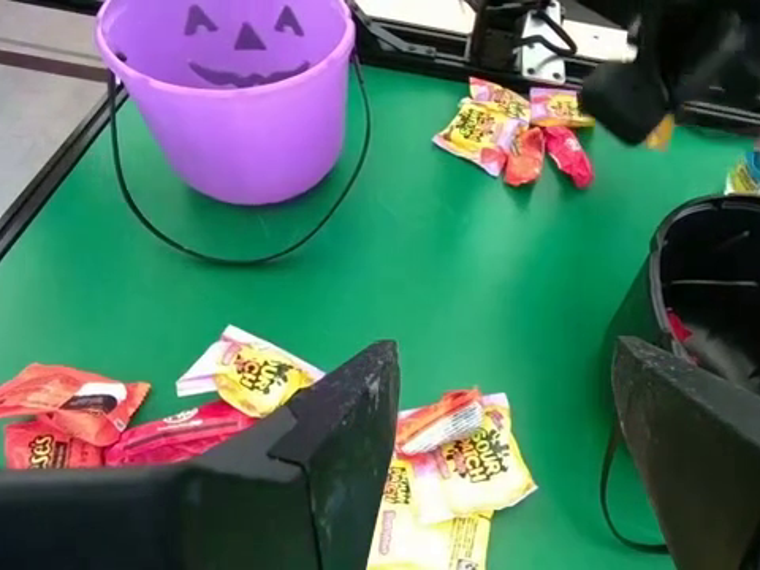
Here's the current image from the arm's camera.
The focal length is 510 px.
1. To shrink the gap between the orange packet located at (x=78, y=401) and the red packet located at (x=570, y=157), which way in the picture should the orange packet located at (x=78, y=401) be slid, left or right? Return JSON.
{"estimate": "right"}
2. If the yellow candy packet located at (x=472, y=475) and the red packet located at (x=570, y=157) were lined up directly in front of the lens without changing how far each is from it, which would stay fully visible, the yellow candy packet located at (x=472, y=475) or the red packet located at (x=570, y=157)? Return JSON.
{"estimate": "the yellow candy packet"}
3. Of the two upright gridlines in a rule-of-thirds overlay, which one, left or right, is closer to the orange packet located at (x=78, y=401)? Return JSON.
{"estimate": "left"}
